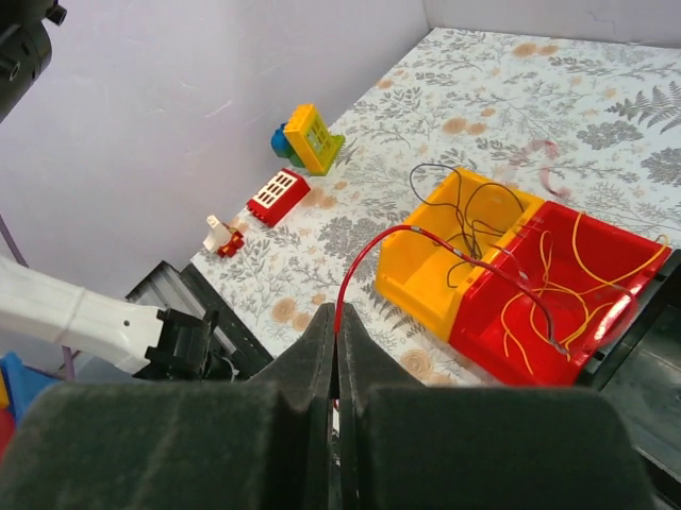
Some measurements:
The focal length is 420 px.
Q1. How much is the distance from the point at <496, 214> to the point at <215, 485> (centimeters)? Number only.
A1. 51.4

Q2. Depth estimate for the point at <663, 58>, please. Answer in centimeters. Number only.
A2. 58.8

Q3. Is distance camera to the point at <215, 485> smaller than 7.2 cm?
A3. Yes

